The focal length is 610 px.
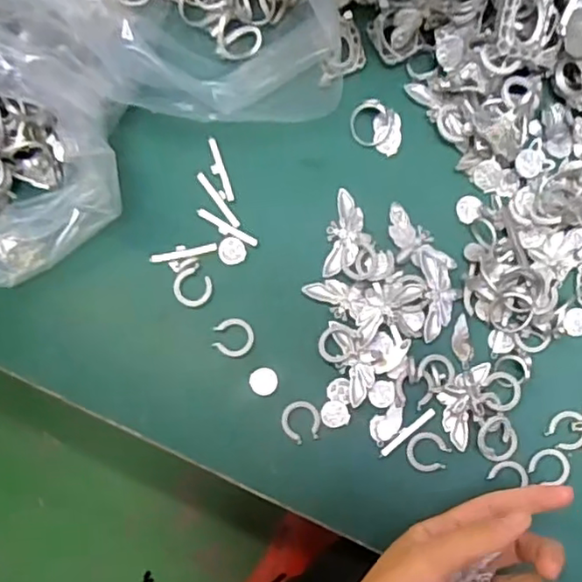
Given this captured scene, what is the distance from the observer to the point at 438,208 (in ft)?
1.197

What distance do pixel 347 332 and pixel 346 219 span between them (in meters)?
0.063

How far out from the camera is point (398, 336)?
1.124ft

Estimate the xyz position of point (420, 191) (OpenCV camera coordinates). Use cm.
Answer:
(7.4, -4.9, 36.9)

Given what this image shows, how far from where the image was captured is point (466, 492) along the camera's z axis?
0.316 meters

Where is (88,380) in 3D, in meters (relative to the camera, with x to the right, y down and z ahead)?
(-0.113, 0.055, 0.351)

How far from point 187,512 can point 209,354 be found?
74.5 cm

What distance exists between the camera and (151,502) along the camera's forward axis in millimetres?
1013

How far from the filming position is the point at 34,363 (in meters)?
0.356

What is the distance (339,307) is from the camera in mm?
347

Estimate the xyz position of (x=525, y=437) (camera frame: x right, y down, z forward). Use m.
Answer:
(0.129, 0.082, 0.322)

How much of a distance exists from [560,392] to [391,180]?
0.151 m

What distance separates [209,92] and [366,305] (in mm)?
145

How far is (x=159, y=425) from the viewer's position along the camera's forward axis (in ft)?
1.117

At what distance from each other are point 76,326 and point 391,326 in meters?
0.176

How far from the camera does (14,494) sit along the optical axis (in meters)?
1.030

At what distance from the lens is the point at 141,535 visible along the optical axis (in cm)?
100.2
